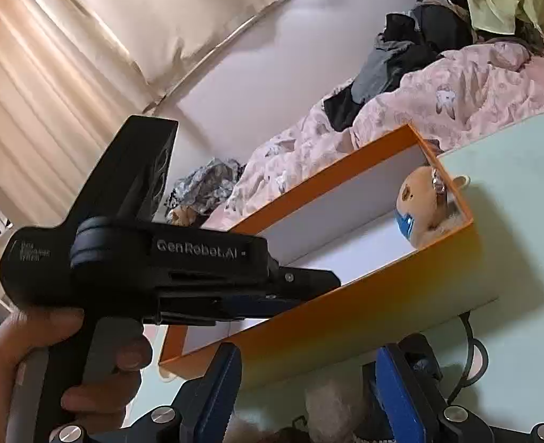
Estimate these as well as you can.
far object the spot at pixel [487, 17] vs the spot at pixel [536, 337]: the spot at pixel [487, 17]
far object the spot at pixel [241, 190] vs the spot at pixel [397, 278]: the spot at pixel [241, 190]
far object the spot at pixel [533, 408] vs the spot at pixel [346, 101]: the spot at pixel [346, 101]
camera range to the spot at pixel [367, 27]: 1.221 meters
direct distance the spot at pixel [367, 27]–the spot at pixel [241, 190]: 0.906 meters
